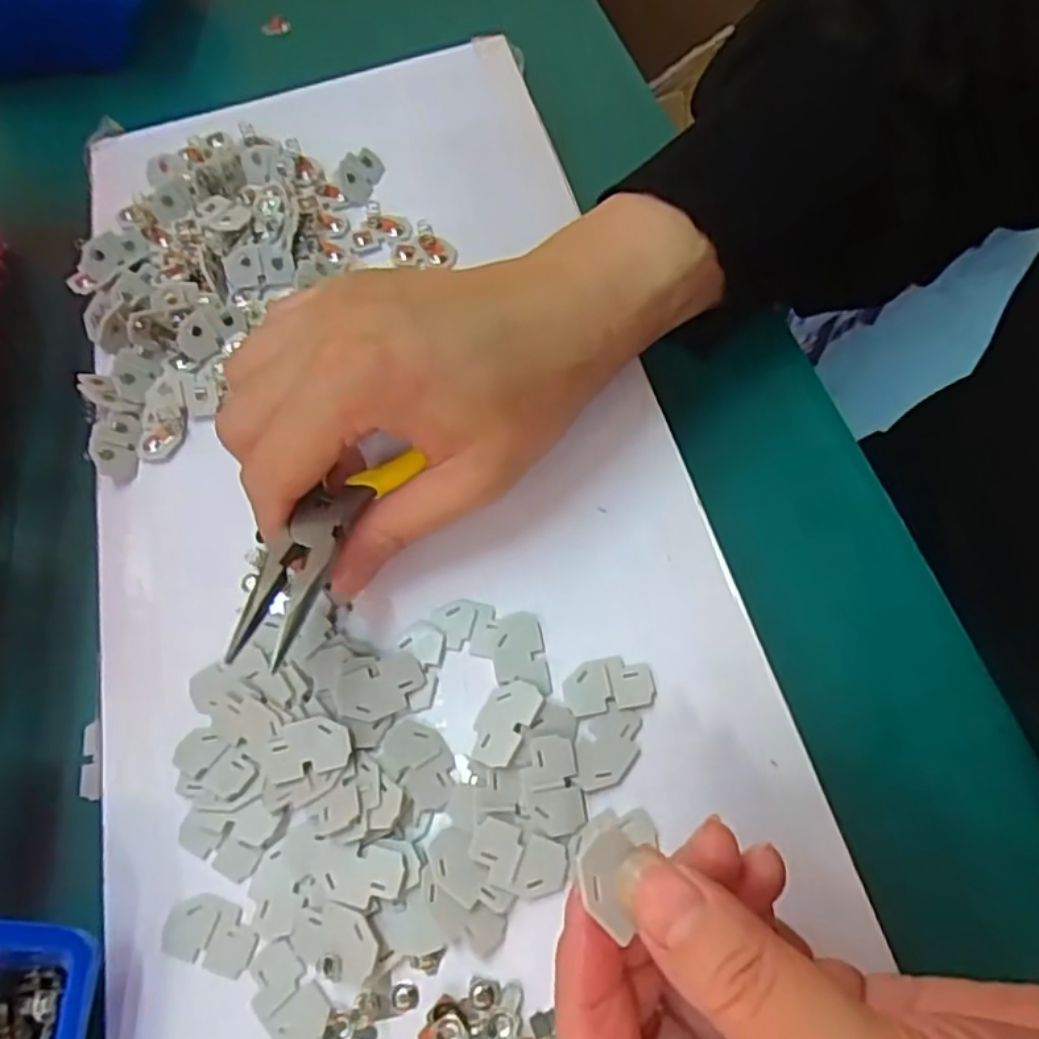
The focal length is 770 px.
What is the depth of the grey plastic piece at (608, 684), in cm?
23.3
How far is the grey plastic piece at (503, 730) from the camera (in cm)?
22.9
